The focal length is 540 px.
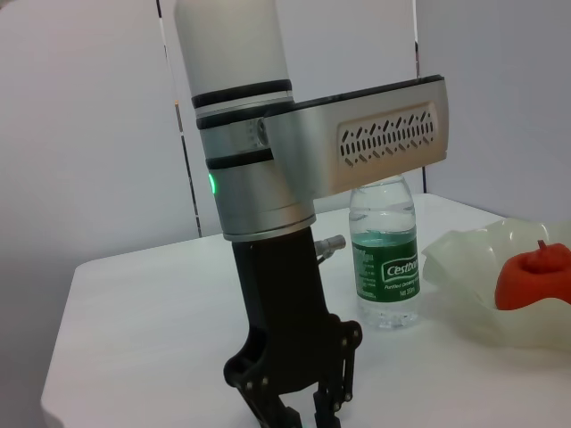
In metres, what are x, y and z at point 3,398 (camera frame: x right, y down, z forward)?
(-0.473, 0.301, 0.893)

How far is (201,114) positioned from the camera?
0.984 ft

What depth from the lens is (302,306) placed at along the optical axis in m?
0.314

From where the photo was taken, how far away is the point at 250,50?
288 millimetres

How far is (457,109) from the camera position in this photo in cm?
84.9

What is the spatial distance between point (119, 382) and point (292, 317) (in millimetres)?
241

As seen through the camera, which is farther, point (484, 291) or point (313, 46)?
point (313, 46)

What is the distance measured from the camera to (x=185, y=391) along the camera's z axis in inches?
17.78

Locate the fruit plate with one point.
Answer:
(478, 285)

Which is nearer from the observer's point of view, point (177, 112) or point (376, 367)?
point (376, 367)

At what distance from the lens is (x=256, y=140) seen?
292mm

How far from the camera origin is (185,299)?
2.121 ft

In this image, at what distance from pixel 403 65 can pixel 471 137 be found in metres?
0.187

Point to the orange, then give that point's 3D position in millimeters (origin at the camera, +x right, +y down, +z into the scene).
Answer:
(535, 277), at (202, 52, 450)

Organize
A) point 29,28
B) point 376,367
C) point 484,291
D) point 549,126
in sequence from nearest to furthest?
point 376,367 → point 484,291 → point 549,126 → point 29,28

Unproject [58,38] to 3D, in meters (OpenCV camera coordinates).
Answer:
(-0.340, -0.258, 0.797)

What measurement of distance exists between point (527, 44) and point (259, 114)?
1.721ft

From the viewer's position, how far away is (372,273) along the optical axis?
0.492 meters

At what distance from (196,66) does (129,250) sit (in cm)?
65.4
